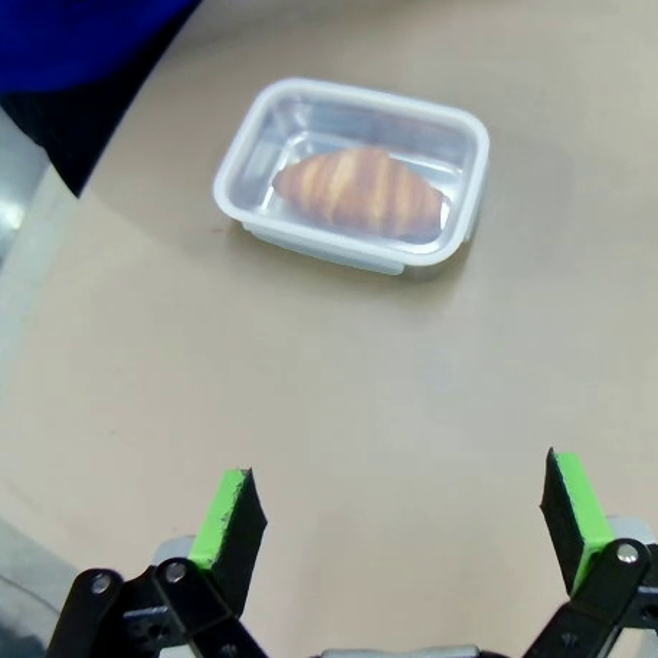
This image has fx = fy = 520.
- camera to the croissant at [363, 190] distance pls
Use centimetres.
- 39.1 cm
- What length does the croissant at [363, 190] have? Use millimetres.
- 135 mm
